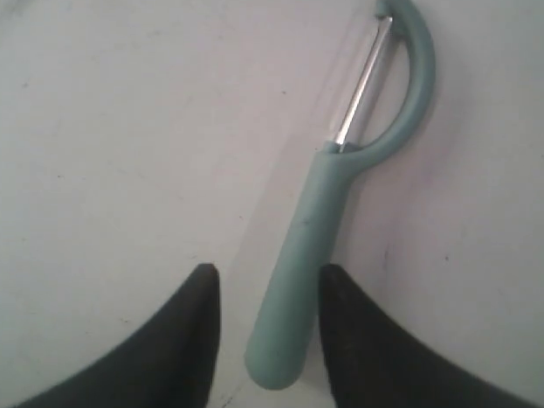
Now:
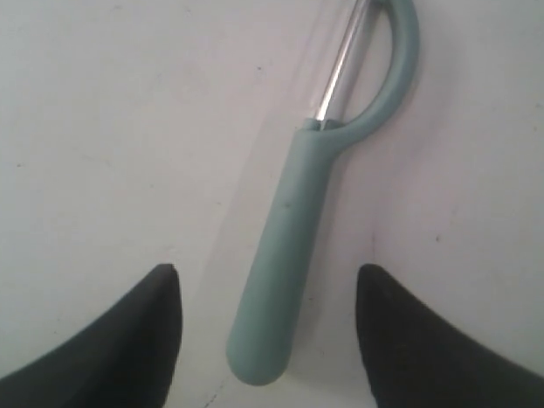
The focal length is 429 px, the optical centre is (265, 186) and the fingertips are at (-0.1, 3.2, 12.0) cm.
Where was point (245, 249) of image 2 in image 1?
[264, 262]
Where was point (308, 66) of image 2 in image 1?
[330, 93]
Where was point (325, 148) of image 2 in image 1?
[343, 170]
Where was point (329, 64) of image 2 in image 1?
[350, 91]
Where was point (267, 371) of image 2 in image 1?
[282, 376]
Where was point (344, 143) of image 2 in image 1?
[361, 166]
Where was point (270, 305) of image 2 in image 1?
[287, 314]
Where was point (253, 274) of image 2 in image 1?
[272, 285]
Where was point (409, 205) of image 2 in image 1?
[421, 226]
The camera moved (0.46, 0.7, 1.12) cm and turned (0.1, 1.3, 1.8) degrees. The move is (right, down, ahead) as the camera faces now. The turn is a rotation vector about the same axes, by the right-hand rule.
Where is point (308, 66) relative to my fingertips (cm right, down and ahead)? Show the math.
Same point in image 1: (330, 93)
Lens distortion: small
With the camera's turn undone = (330, 93) rotated by (-0.1, -1.3, -1.8) degrees = (317, 92)
Disparity in y = 92 - 66 = 26 px
Pixels from centre = 92 - 186 = -94 px
Depth = (focal length * move down - pixels from centre * move ahead) / disparity = (429 * 0.7 - (-94) * 1.12) / 26 = (300.3 - (-105.28)) / 26 = 405.58 / 26 = 15.6 cm
Right of the camera = (x - centre x) * depth / focal length = (308 - 265) * 15.6 / 429 = 1.6 cm
Down from the camera = (y - centre y) * depth / focal length = (66 - 186) * 15.6 / 429 = -4.4 cm
Offset = (right, down, depth) - fingertips = (1.6, -4.4, 15.6) - (-0.1, 3.2, 12.0) = (1.7, -7.6, 3.6) cm
Would the fingertips close on that exact spot? no
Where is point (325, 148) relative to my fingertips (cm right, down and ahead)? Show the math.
Same point in image 1: (343, 170)
Lens distortion: small
With the camera's turn undone = (343, 170) rotated by (-0.1, -1.3, -1.8) degrees = (332, 169)
Disparity in y = 169 - 148 = 21 px
Pixels from centre = 169 - 186 = -17 px
Depth = (focal length * move down - pixels from centre * move ahead) / disparity = (429 * 0.7 - (-17) * 1.12) / 21 = (300.3 - (-19.04)) / 21 = 319.34 / 21 = 15.2 cm
Right of the camera = (x - centre x) * depth / focal length = (325 - 265) * 15.2 / 429 = 2.1 cm
Down from the camera = (y - centre y) * depth / focal length = (148 - 186) * 15.2 / 429 = -1.3 cm
Offset = (right, down, depth) - fingertips = (2.1, -1.3, 15.2) - (-0.1, 3.2, 12.0) = (2.2, -4.5, 3.2) cm
Would the fingertips close on that exact spot? no
